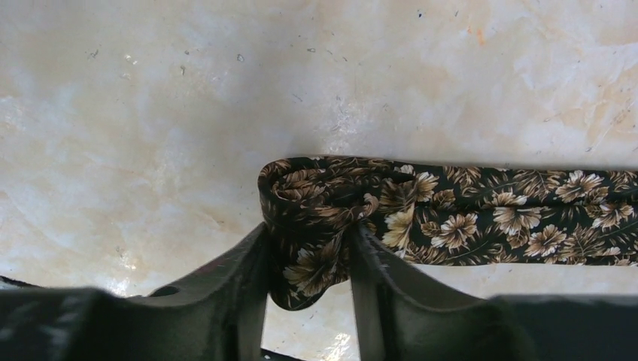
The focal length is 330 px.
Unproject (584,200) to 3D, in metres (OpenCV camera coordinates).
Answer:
(0.146, 0.010, 0.177)

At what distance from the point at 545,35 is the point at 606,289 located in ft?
0.613

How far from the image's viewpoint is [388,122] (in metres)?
0.150

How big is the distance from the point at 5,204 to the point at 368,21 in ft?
0.545

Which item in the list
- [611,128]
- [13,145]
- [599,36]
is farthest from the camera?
[611,128]

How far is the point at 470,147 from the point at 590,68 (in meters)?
0.070

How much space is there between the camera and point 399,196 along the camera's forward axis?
137mm

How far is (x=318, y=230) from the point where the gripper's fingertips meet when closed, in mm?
32

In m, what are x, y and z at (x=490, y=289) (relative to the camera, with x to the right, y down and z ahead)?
(0.108, 0.067, 0.202)

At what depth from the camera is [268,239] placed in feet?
0.403

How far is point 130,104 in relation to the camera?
0.417ft

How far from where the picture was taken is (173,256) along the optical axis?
0.154 meters

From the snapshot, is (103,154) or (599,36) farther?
(599,36)

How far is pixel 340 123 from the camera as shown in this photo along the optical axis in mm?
146

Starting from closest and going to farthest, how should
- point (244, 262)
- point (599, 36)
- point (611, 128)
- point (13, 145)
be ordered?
point (244, 262)
point (13, 145)
point (599, 36)
point (611, 128)

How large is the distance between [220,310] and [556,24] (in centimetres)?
18.2

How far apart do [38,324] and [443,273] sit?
19.0 centimetres

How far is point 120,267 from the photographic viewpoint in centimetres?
15.1

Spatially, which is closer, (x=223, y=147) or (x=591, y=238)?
(x=223, y=147)

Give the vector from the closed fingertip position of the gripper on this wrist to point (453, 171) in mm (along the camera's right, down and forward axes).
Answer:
(69, -26, 9)

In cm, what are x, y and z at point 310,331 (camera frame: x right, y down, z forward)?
(-0.5, 8.5, 18.6)

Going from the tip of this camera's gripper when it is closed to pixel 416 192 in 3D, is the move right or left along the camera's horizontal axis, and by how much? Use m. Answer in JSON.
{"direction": "right", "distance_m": 0.050}

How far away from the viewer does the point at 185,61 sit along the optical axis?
0.125 m

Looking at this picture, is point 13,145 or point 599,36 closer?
point 13,145

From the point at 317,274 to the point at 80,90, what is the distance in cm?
11.4

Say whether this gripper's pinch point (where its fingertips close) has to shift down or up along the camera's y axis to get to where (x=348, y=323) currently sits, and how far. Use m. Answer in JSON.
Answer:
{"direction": "down", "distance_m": 0.062}

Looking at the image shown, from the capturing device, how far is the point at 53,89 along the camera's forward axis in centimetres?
12.0
